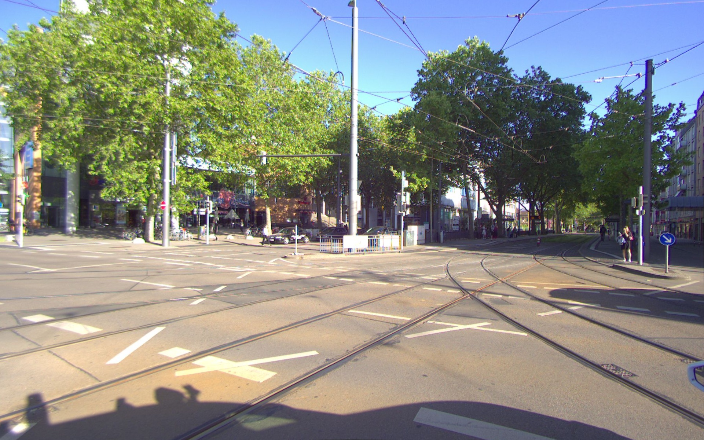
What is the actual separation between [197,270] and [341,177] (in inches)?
1525

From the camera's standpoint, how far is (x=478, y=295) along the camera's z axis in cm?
830

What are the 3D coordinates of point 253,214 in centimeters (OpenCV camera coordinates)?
(-1980, -158, 7088)

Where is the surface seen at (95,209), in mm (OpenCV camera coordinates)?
(-32953, -1609, 45936)

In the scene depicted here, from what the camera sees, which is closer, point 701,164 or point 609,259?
point 609,259

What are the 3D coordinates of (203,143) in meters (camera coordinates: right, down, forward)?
(-11.32, -5.69, 26.99)

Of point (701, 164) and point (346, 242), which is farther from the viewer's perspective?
point (701, 164)

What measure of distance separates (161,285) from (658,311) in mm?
11285

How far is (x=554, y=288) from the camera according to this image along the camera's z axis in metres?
9.51

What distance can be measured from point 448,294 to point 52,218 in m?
60.6

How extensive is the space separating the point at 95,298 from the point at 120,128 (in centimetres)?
2343

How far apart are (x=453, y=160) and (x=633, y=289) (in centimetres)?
2935

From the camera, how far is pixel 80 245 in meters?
25.9

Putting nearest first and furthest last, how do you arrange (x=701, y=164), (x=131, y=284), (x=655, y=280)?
(x=131, y=284) → (x=655, y=280) → (x=701, y=164)

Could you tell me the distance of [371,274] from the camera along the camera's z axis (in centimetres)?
1194

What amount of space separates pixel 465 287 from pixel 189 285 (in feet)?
23.9

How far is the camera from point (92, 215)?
4573 cm

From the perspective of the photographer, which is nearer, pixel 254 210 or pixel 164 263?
pixel 164 263

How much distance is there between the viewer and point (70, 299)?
7.80 metres

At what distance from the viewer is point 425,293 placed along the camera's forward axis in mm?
8709

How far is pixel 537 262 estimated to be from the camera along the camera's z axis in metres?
16.6

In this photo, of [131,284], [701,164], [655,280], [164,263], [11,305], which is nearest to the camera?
[11,305]

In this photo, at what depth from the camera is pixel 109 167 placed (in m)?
27.3
